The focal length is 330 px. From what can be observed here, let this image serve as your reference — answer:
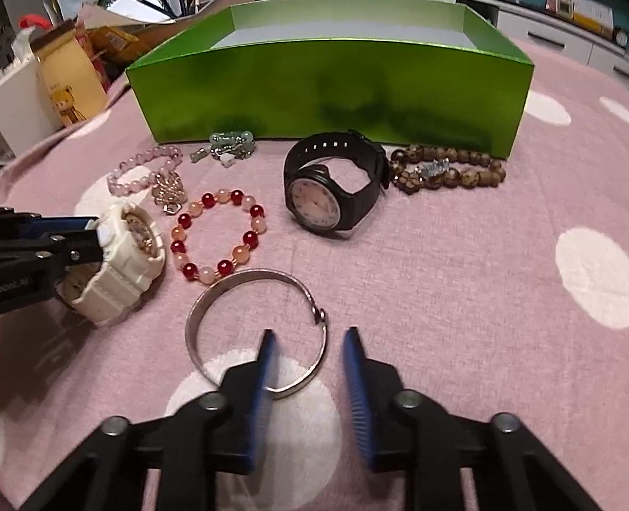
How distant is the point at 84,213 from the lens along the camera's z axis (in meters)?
0.20

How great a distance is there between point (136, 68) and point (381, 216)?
0.20 m

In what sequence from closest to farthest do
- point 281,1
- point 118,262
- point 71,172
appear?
point 118,262 < point 71,172 < point 281,1

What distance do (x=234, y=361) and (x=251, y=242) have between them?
6.1 cm

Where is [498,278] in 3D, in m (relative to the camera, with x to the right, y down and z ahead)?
(0.089, 0.011, 0.141)

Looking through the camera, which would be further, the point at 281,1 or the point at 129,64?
the point at 129,64

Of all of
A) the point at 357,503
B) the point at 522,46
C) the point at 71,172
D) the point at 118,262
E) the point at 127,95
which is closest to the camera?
the point at 357,503

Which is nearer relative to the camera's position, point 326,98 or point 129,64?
point 326,98

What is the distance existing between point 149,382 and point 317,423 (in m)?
0.07

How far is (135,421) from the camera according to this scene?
0.370ft

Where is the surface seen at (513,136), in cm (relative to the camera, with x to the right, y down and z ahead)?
(13.1, -7.8, 17.6)

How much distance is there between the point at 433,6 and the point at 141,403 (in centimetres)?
41.6

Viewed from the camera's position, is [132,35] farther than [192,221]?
Yes

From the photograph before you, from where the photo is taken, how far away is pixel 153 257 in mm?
151

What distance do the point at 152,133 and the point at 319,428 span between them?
24.6 cm

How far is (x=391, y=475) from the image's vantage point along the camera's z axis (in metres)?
0.10

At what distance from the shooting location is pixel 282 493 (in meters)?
0.10

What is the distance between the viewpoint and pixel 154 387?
12.3cm

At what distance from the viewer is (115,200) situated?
0.672 ft

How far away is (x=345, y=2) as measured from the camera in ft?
0.92

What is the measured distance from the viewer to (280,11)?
29.9cm

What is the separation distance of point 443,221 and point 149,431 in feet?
0.53

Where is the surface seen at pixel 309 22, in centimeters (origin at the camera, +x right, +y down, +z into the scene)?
(-0.5, -26.7, 30.7)
